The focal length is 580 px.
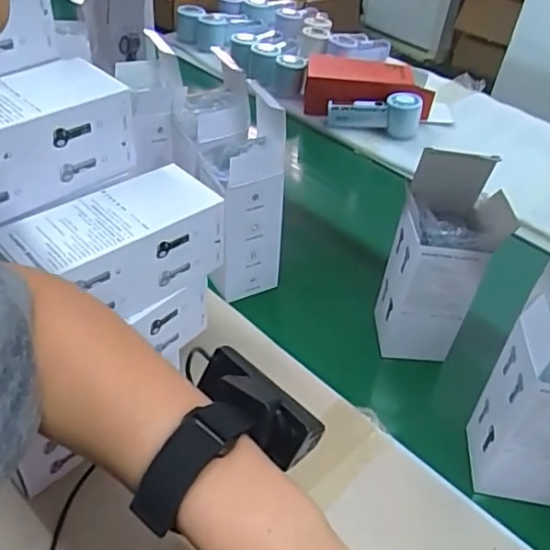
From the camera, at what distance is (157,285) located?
0.464m

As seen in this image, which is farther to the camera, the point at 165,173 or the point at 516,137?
the point at 516,137

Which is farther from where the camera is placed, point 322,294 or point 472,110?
point 472,110

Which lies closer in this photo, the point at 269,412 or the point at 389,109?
the point at 269,412

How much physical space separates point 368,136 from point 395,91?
0.290ft

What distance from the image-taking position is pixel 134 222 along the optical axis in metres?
0.438

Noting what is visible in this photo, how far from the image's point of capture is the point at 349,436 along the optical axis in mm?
578

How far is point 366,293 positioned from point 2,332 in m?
0.709

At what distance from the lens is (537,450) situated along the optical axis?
48.9 cm

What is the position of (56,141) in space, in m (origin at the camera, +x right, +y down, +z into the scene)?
(-0.158, -0.097, 0.420)

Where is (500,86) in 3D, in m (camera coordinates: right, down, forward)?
(0.565, -0.471, 1.451)

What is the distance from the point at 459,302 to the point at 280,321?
1.333ft

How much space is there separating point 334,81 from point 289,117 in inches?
3.91

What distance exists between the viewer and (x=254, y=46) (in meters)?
1.104

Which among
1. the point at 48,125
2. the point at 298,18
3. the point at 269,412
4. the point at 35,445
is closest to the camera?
the point at 269,412

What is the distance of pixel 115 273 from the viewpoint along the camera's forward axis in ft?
1.395

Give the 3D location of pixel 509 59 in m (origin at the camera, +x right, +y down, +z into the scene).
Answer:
(0.564, -0.518, 1.391)

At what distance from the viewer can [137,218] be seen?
442mm

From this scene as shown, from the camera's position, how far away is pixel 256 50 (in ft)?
3.617

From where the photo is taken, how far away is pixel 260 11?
4.327 ft

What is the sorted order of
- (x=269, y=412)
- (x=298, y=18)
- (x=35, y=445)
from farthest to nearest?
(x=298, y=18) > (x=35, y=445) > (x=269, y=412)

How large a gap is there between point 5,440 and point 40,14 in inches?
13.70
